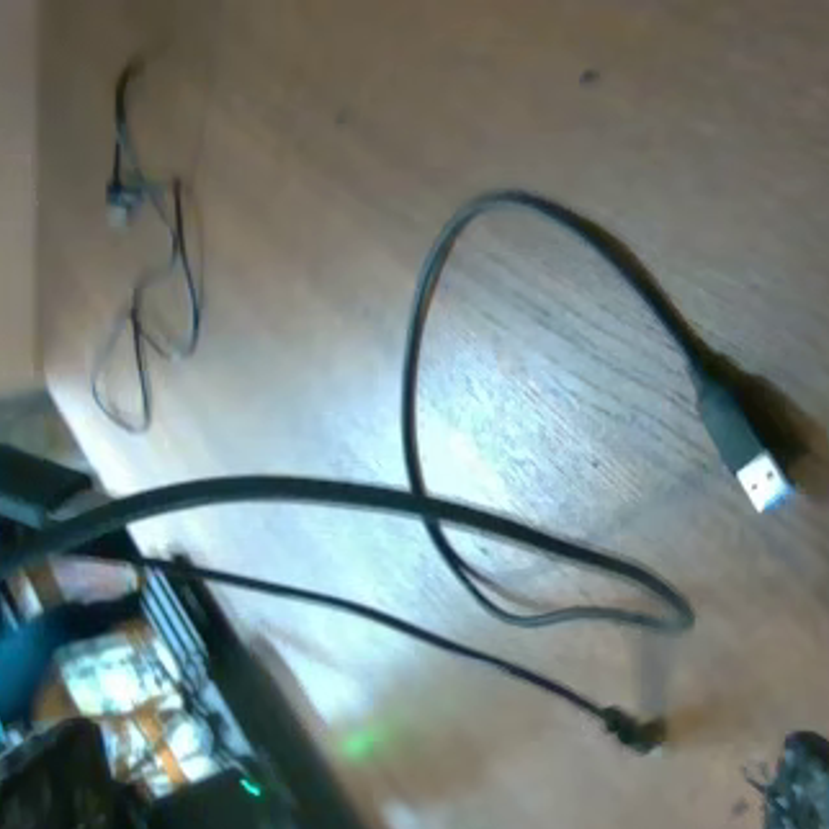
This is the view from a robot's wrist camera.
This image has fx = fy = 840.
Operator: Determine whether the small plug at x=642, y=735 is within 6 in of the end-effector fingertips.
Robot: no
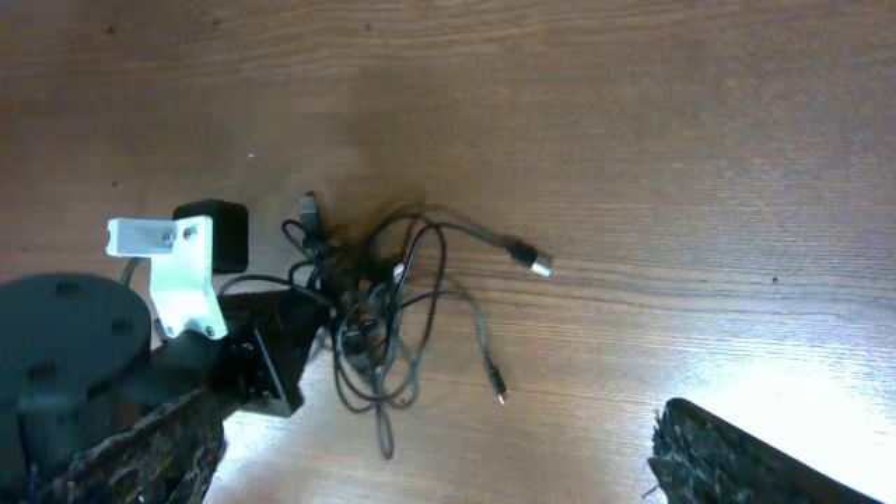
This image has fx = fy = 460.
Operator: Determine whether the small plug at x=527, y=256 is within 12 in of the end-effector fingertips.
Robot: yes
